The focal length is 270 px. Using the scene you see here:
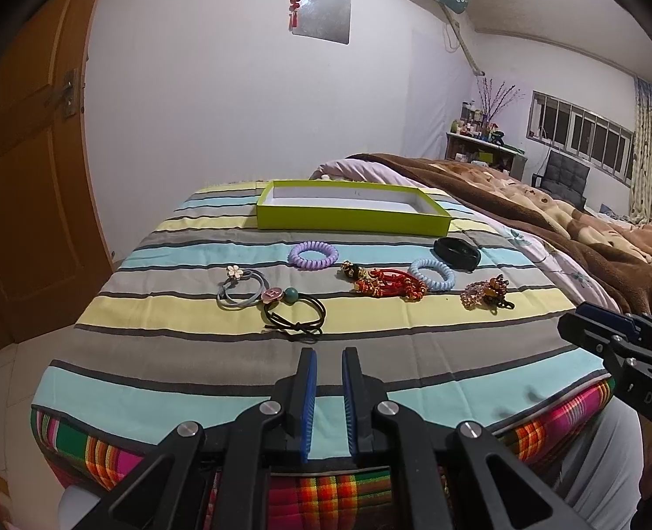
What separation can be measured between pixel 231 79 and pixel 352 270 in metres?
1.328

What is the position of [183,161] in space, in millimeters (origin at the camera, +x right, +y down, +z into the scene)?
(-702, -522, 1135)

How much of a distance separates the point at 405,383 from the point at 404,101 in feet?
7.071

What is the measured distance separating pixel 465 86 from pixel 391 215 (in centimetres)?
281.7

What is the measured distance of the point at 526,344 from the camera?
19.4 centimetres

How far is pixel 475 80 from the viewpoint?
2.042 m

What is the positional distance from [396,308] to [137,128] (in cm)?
134.0

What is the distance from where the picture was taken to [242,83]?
3.606 feet

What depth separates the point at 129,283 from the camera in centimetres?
24.4

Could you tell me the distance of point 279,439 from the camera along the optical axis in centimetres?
6.4

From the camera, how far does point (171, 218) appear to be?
40.1 centimetres

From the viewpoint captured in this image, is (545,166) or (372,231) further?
(545,166)

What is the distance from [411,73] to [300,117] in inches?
42.20

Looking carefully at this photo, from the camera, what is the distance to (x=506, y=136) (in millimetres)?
2042

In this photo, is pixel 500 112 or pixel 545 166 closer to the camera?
pixel 545 166

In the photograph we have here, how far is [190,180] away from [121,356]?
1266 millimetres

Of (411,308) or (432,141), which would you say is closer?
(411,308)

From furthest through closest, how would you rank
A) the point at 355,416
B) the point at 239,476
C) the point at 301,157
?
the point at 301,157 > the point at 355,416 > the point at 239,476

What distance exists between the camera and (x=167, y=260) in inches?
11.32

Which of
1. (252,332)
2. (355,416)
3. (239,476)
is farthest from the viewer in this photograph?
(252,332)

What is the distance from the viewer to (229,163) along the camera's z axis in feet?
4.225

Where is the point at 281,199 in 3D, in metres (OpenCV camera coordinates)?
(-0.081, -0.122, 0.484)

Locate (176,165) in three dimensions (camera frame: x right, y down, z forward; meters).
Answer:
(-0.733, -0.501, 1.121)
